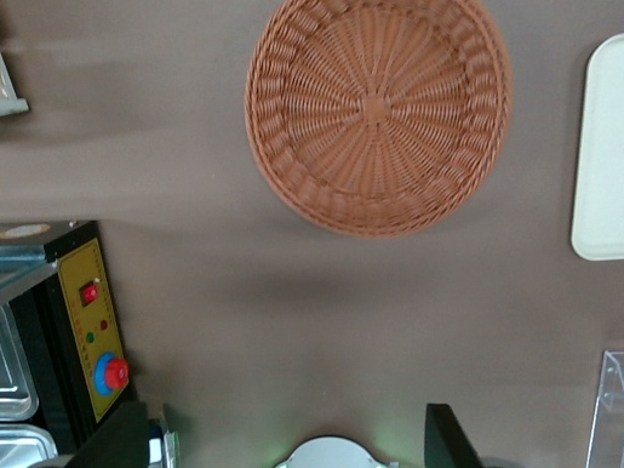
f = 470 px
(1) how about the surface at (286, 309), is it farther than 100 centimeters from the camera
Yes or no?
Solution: no
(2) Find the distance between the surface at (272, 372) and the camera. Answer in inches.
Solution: 27.4 inches
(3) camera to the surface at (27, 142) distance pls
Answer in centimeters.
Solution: 63.1 centimeters
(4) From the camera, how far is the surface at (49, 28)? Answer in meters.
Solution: 0.587 meters
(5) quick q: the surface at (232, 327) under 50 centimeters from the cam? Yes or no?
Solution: no
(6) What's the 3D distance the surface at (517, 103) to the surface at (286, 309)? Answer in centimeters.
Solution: 39.9 centimeters
